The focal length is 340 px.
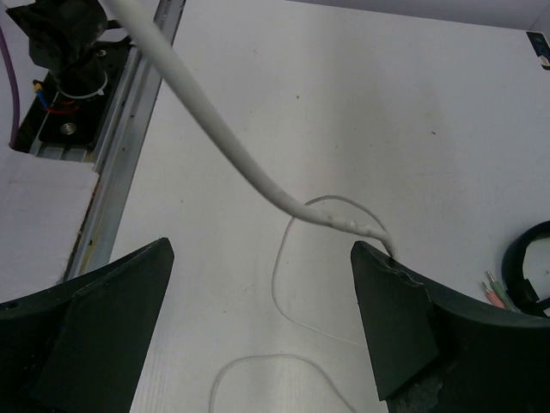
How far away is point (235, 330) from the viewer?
35.2 cm

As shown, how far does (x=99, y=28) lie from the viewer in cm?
39.7

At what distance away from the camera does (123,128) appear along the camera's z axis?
1.525 feet

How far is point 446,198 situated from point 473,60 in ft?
1.050

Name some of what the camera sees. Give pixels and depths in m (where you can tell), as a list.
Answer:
- metal rail [116,138]: 0.456 m
- cable [233,146]

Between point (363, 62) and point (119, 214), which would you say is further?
point (363, 62)

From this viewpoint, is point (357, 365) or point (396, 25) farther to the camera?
point (396, 25)

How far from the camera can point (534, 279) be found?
411 mm

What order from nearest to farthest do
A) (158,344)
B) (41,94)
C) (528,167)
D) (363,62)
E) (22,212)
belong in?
1. (158,344)
2. (22,212)
3. (41,94)
4. (528,167)
5. (363,62)

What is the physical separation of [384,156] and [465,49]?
1.064ft

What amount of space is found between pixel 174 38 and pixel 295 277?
0.443 meters

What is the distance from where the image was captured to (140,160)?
0.437 meters

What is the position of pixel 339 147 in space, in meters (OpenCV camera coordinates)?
(0.091, -0.091, 0.480)

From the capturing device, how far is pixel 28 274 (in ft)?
1.172

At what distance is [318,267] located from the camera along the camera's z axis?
394 mm

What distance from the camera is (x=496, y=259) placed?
1.378 ft

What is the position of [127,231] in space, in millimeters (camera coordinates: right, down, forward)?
(-172, 24, 391)

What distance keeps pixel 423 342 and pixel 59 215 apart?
1.394 feet
